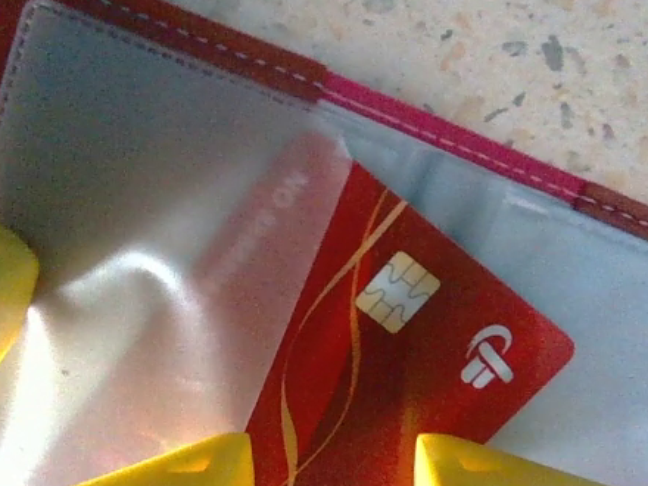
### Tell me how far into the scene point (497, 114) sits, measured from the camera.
The distance between the lens and point (497, 114) is 8.9 cm.

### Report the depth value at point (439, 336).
Looking through the camera, point (439, 336) is about 9.1 cm away.

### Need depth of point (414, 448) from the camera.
The range from the camera to point (414, 448) is 9.4 cm.

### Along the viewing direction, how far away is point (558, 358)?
The camera depth at point (558, 358) is 9.2 cm.

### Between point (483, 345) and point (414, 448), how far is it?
The real-world distance between point (414, 448) and point (483, 345) is approximately 2.1 cm.

